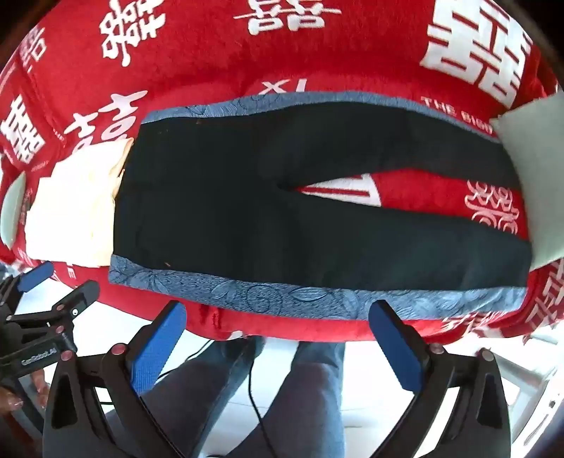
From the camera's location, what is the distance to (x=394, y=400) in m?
0.743

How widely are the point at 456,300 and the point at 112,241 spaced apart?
0.602 meters

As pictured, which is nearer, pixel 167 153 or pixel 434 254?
pixel 434 254

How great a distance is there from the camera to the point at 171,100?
385 millimetres

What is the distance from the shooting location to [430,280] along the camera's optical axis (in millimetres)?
241

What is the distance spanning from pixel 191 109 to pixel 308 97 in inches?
8.75

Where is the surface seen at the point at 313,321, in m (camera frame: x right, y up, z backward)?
(0.052, -0.116, -0.294)

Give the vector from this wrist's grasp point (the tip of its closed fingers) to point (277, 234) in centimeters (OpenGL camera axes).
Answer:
(-0.1, 4.4, -14.1)

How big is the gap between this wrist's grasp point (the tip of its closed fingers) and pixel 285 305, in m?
0.157

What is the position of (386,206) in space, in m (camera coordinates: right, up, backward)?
(0.150, 0.047, -0.269)

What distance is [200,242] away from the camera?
293 millimetres

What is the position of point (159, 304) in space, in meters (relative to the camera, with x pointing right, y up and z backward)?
(-0.208, -0.112, -0.332)

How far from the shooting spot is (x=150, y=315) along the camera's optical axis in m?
0.347

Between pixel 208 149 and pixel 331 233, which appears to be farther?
pixel 208 149

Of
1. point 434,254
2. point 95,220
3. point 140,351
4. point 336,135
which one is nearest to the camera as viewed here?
point 140,351

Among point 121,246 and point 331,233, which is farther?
point 121,246

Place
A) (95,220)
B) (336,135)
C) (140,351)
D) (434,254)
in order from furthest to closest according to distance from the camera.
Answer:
1. (95,220)
2. (336,135)
3. (434,254)
4. (140,351)

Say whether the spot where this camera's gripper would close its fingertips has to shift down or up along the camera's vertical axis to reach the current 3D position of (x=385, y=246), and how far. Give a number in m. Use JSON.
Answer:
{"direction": "up", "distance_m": 0.029}

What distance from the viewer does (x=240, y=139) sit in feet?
1.032

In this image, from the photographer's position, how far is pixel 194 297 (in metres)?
0.300

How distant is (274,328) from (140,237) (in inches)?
10.26

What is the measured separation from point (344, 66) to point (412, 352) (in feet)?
1.580

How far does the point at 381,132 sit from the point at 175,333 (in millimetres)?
357

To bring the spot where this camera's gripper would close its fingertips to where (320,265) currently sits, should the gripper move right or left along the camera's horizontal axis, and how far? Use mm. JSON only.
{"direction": "right", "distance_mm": 52}

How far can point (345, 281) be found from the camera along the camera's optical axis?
0.840 feet

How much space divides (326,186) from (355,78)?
275 mm

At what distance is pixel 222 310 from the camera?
0.326 m
